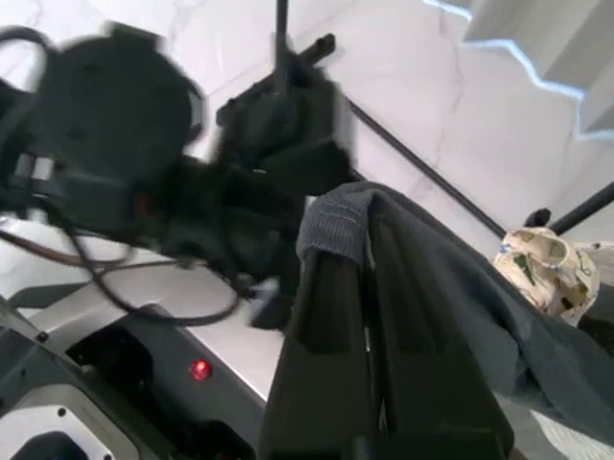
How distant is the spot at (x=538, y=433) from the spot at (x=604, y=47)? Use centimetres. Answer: 97.5 cm
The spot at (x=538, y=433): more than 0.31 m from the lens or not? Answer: yes
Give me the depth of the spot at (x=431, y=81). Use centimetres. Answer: 123.3 cm
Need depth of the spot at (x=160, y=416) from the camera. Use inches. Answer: 25.4 in
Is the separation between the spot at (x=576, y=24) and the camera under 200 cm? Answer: yes
